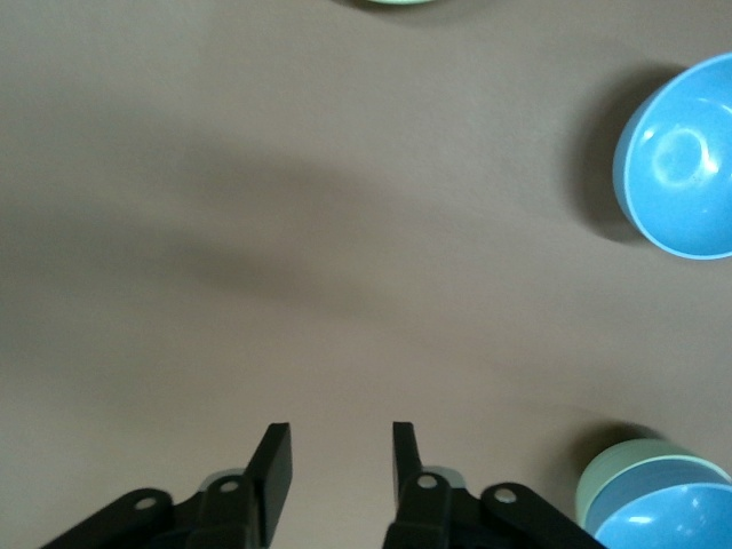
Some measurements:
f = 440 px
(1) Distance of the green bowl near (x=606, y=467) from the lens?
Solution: 386 millimetres.
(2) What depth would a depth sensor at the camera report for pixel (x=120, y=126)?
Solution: 338 millimetres.
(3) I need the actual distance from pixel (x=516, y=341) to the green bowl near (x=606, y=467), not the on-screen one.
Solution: 135 millimetres.
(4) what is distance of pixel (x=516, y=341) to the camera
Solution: 392 millimetres.
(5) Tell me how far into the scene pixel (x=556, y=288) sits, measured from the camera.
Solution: 378 millimetres.
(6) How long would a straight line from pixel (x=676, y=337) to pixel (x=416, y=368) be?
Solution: 233 millimetres.
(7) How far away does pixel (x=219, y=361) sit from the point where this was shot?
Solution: 396 millimetres.
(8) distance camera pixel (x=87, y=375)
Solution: 399 millimetres.
